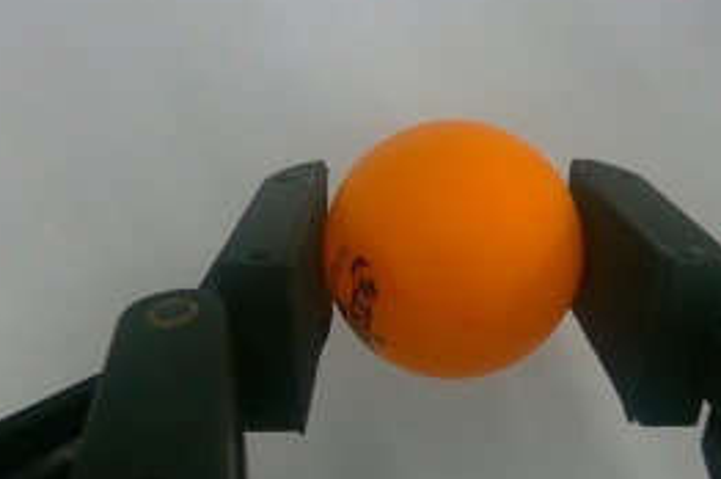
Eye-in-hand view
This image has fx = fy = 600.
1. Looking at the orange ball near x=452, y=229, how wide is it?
About 3.8 cm.
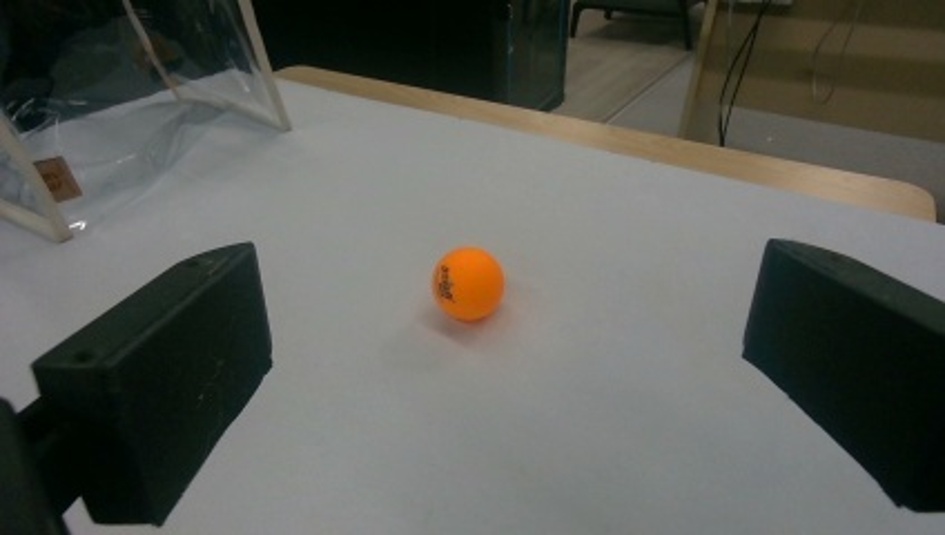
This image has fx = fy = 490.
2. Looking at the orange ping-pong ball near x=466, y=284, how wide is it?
About 3.8 cm.
